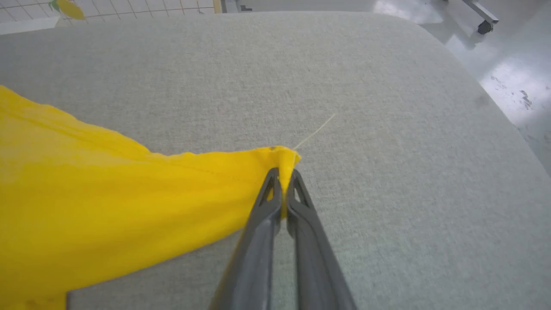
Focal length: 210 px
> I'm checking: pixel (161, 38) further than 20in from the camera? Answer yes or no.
No.
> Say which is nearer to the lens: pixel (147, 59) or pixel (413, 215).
The closer one is pixel (413, 215).
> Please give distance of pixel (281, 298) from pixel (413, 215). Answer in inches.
roughly 4.4in
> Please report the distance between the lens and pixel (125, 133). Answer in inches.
The camera is 6.6in from pixel (125, 133).
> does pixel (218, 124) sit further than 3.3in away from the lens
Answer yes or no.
Yes.
